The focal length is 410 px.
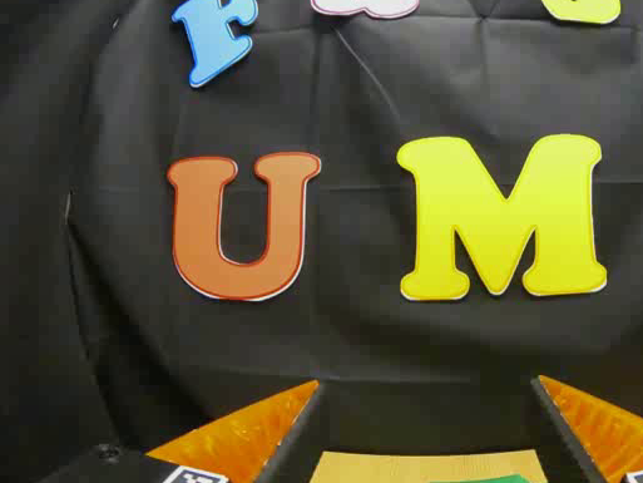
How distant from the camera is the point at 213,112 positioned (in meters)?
0.76

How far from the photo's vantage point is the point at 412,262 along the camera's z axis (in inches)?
25.22

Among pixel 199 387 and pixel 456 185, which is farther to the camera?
pixel 199 387

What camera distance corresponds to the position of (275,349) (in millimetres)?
704

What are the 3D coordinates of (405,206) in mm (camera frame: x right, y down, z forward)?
(137, -66, 646)

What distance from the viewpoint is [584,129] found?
551 millimetres

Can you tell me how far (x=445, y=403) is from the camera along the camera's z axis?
0.61 meters

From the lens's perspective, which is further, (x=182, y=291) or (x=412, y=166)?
(x=182, y=291)

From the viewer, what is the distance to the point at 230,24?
2.519 ft

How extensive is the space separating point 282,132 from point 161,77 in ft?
1.21

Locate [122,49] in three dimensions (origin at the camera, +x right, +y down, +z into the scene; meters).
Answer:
(-0.521, -0.489, 0.777)

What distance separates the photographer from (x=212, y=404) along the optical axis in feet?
2.43

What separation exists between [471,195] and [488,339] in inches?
10.66

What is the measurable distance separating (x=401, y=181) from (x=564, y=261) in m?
0.31

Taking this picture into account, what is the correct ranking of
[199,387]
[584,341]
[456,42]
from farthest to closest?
[199,387] → [456,42] → [584,341]

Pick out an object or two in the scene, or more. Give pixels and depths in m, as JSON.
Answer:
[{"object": "wooden table", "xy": [390, 472], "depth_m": 0.580}]

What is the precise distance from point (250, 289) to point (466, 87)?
563mm

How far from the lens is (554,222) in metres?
0.56
